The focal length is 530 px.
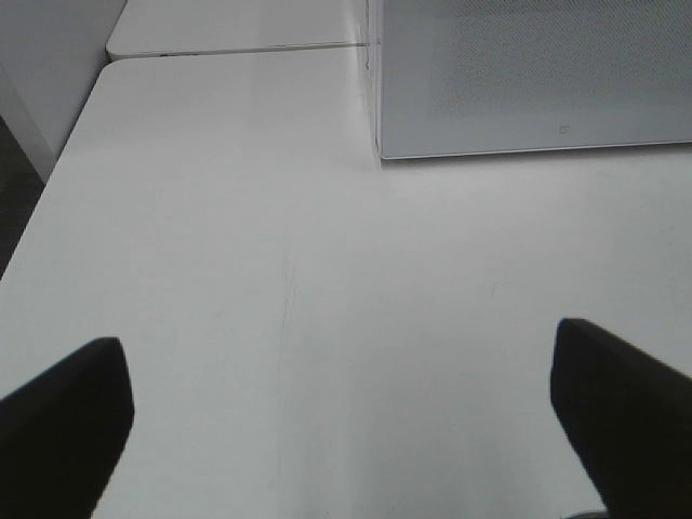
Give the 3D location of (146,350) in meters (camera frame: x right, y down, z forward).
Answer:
(-0.154, 0.090, 0.420)

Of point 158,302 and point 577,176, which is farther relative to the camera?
point 577,176

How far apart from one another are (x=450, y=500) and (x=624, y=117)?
0.383 meters

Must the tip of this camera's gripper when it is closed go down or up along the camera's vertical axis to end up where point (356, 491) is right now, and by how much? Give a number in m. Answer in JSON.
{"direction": "down", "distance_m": 0.132}

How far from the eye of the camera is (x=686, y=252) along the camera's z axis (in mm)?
456

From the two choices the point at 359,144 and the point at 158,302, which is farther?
the point at 359,144

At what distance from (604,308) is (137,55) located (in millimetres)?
629

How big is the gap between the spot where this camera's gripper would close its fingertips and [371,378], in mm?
285

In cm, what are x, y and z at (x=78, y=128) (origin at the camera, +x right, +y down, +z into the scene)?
(-30.3, -12.3, 61.4)

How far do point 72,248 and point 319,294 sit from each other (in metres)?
0.236

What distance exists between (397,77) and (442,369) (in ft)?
0.801

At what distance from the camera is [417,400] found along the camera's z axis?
0.383m

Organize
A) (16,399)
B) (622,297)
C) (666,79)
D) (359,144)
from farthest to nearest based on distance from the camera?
(359,144) → (666,79) → (622,297) → (16,399)

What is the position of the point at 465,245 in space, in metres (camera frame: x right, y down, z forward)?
(0.107, 0.009, 0.472)

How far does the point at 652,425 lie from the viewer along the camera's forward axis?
0.288ft

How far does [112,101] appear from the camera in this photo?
64.4 centimetres

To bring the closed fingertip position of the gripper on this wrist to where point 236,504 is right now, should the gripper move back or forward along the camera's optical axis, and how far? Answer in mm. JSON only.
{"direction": "forward", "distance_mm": 223}

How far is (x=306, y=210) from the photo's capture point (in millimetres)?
510

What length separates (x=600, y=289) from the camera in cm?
43.6

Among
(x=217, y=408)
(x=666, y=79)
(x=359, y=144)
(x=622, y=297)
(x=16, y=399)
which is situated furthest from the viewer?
(x=359, y=144)

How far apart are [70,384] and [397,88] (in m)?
0.412

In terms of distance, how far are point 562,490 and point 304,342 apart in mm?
202

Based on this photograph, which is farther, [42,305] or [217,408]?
[42,305]

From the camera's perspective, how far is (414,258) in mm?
466

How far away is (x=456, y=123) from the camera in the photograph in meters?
0.504

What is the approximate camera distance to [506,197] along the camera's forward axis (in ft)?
1.667

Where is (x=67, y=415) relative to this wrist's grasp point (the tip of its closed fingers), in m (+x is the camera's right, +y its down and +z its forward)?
(-0.049, 0.000, -0.025)
